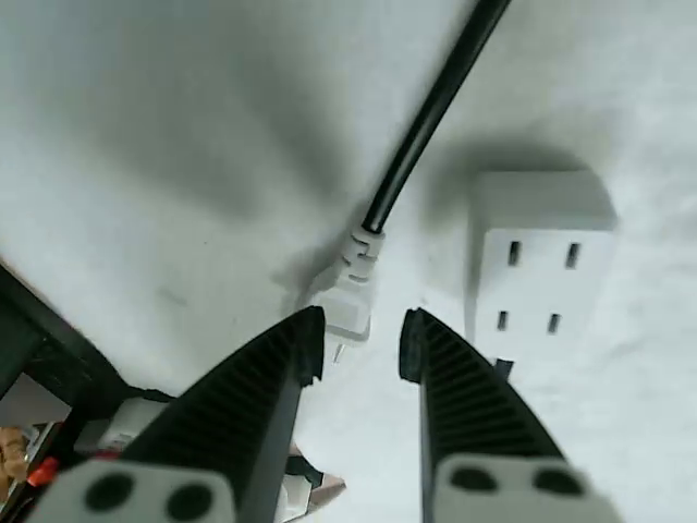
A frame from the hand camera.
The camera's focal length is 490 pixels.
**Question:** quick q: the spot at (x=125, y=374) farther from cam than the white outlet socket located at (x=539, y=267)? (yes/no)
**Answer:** yes

